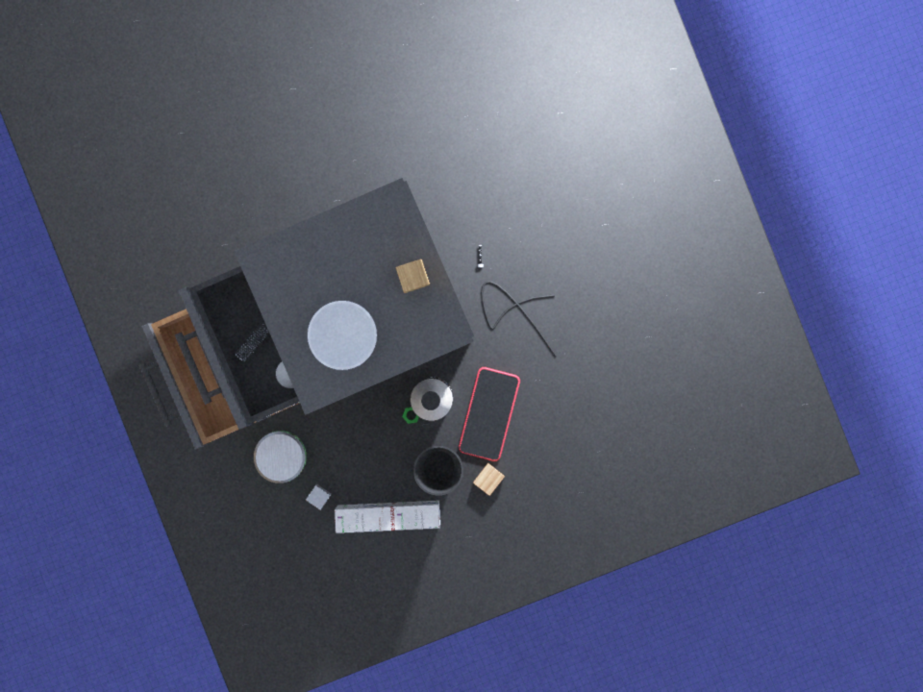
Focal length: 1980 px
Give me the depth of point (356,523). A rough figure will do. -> 3.2 m
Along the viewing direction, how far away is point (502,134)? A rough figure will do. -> 3.3 m
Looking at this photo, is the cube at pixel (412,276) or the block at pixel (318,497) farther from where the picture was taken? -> the block
